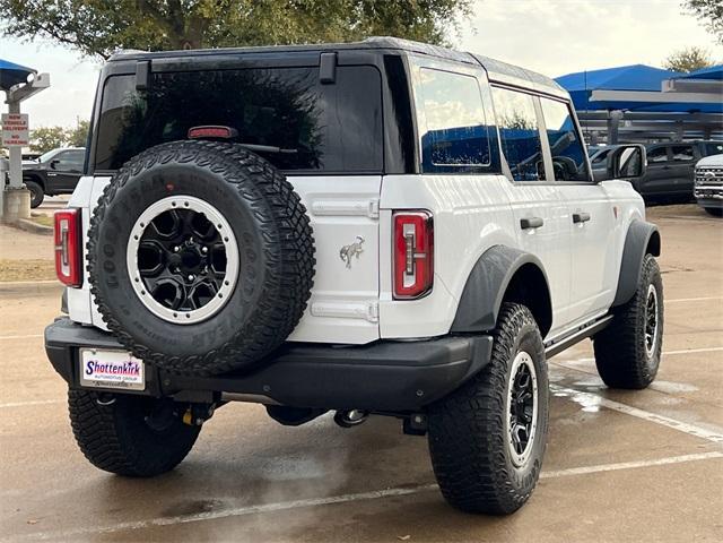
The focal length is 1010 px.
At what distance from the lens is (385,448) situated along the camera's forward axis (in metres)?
5.26

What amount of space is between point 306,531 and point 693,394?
332 centimetres

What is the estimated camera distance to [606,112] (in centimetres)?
2894

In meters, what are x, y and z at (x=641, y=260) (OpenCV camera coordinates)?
(1.73, -0.07, 6.24)

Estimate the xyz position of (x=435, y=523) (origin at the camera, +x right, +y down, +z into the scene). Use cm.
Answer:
(30, 103, 415)

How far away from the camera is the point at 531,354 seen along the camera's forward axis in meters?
4.36

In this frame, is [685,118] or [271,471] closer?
[271,471]

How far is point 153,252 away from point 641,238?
3.59 meters

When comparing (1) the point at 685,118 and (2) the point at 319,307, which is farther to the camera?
(1) the point at 685,118

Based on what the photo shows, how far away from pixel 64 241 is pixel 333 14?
13029 millimetres

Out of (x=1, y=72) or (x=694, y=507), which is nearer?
(x=694, y=507)

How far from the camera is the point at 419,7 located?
18.8 m

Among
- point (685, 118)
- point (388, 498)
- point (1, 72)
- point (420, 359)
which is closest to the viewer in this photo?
point (420, 359)

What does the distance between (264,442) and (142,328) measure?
180cm

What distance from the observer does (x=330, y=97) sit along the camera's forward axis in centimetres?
393

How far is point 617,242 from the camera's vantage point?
20.1 ft

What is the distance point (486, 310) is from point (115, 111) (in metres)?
1.79

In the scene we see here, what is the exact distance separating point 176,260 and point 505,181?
1610 mm

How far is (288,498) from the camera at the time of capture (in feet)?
14.7

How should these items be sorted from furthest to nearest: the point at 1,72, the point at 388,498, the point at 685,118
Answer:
the point at 685,118, the point at 1,72, the point at 388,498

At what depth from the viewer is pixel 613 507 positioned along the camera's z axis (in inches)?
169

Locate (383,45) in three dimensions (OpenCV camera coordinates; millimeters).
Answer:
(85, -866, 3885)

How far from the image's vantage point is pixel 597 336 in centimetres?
652
